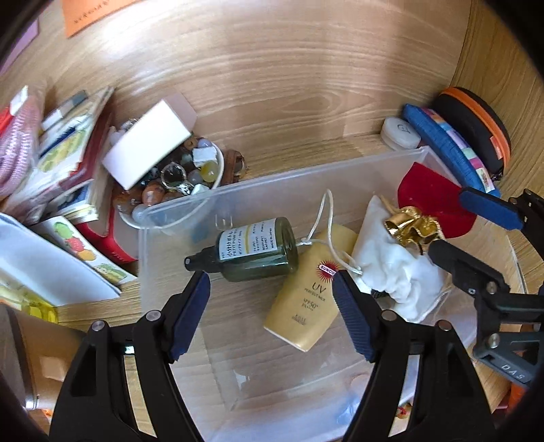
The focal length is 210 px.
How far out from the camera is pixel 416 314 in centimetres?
11.6

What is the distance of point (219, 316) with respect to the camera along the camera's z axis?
15.7 centimetres

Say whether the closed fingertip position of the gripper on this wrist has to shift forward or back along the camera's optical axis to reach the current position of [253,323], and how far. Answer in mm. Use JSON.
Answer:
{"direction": "forward", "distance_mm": 24}

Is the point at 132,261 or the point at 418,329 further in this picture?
the point at 132,261

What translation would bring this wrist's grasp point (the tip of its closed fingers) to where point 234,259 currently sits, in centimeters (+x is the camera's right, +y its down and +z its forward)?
(-2.5, -0.8, 0.7)

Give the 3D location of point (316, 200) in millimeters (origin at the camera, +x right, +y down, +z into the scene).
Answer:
(35, -16, 161)

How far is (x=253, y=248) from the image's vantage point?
0.442ft

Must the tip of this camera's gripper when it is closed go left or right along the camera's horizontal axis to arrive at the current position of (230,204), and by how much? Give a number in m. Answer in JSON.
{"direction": "left", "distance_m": 0.029}

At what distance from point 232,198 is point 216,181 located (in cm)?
3.0

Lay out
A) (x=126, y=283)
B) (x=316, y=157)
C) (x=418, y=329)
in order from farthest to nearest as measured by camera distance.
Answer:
(x=316, y=157) > (x=126, y=283) > (x=418, y=329)

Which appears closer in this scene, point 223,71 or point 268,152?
point 223,71

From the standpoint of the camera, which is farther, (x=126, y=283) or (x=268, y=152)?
(x=268, y=152)

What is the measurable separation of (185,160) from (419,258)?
0.643ft

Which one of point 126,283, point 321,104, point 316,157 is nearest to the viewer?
point 126,283

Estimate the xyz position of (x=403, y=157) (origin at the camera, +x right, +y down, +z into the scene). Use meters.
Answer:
(0.117, -0.055, 0.153)

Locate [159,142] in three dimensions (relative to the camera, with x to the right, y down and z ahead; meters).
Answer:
(-0.078, -0.054, 0.123)

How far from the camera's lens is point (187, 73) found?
145mm

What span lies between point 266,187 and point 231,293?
0.310ft

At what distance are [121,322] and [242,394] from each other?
0.434 ft

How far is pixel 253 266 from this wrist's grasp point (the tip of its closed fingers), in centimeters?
1.5

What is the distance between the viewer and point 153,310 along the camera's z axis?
72mm

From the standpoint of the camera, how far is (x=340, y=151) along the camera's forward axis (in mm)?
259

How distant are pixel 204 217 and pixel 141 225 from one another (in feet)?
0.166

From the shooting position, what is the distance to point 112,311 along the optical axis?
151 mm

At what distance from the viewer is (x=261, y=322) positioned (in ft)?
0.509

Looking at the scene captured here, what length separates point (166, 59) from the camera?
0.124m

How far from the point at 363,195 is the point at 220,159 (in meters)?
0.132
